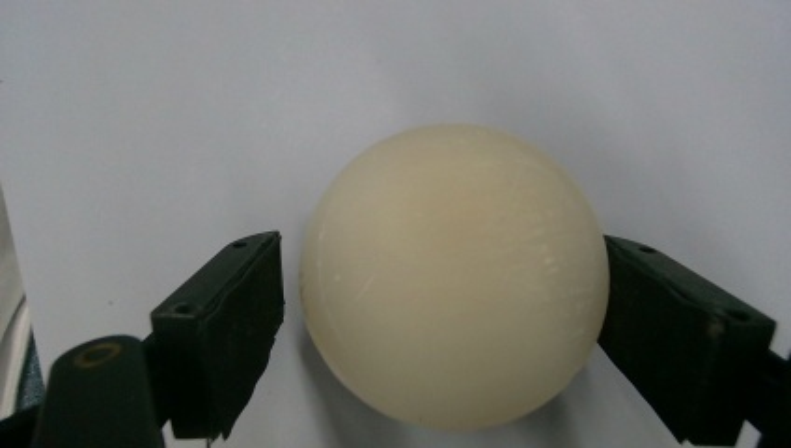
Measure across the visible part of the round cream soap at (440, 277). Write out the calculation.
True size ≈ 6.2 cm
Endpoints: (301, 277), (607, 277)
Apparent size = 607 - 301 = 306 px
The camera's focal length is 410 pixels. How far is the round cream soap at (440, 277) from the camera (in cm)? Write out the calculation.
Distance = focal length · true size / apparent size = 410 · 6.2 / 306 = 8.3 cm
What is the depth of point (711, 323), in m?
0.062
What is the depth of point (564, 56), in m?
0.128
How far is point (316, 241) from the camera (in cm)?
8.9
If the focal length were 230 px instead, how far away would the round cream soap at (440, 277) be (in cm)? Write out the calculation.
Distance = focal length · true size / apparent size = 230 · 6.2 / 306 = 4.7 cm
